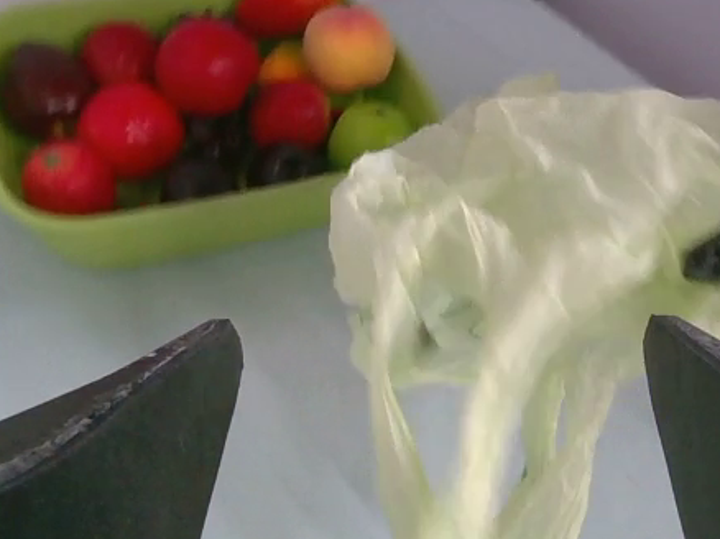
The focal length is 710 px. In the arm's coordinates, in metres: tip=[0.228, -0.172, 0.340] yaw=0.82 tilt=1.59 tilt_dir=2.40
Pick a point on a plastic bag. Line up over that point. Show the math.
Plastic bag: pixel (516, 224)
Spot straight below the gripper: below the picture
Error right in the picture ≈ 0.048 m
Error up in the picture ≈ 0.113 m
Picture right, in the arm's axes = (cos(yaw), sin(yaw)) = (cos(0.82), sin(0.82)) = (0.682, 0.731)
Picture up, in the arm's axes = (-sin(yaw), cos(yaw)) = (-0.731, 0.682)
Move = error right * picture right + error up * picture up = 0.048 * (0.682, 0.731) + 0.113 * (-0.731, 0.682) = (-0.050, 0.112) m
Goal = tip + move = (0.228, -0.172) + (-0.050, 0.112) = (0.178, -0.060) m
Distance to move = sqrt((-0.050)^2 + 0.112^2) = 0.123 m
Lined up before moving (within 0.02 m)? 0.123 >= 0.02, so no
